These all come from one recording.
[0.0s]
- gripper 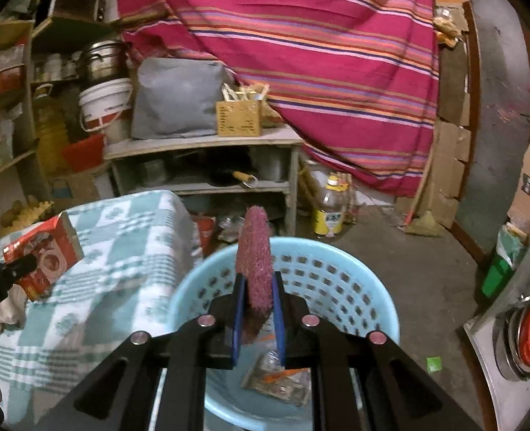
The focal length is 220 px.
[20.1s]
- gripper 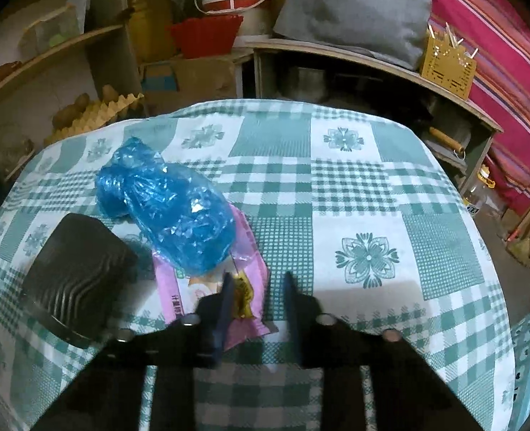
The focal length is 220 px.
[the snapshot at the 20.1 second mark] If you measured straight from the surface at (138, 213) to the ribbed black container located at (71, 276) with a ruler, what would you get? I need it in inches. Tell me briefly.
Looks like 2.2 in.
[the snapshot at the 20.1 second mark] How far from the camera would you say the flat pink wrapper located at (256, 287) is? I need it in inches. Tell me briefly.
Close to 4.3 in.
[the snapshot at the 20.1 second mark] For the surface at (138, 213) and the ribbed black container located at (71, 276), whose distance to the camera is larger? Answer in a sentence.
The surface at (138, 213) is more distant.
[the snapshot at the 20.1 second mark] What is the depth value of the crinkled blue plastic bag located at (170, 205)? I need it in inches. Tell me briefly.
4.4 in from the camera.
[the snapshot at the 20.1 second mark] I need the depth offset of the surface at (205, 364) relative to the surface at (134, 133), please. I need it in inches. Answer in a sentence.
My estimate is -7.0 in.
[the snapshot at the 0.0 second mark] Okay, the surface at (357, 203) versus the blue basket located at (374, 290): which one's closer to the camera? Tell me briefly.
Looks like the blue basket located at (374, 290).
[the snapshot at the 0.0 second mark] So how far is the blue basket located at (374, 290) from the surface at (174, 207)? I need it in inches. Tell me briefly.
About 16.6 in, straight-line.
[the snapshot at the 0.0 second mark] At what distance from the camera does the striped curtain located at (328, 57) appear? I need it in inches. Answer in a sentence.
It's roughly 33.3 in from the lens.
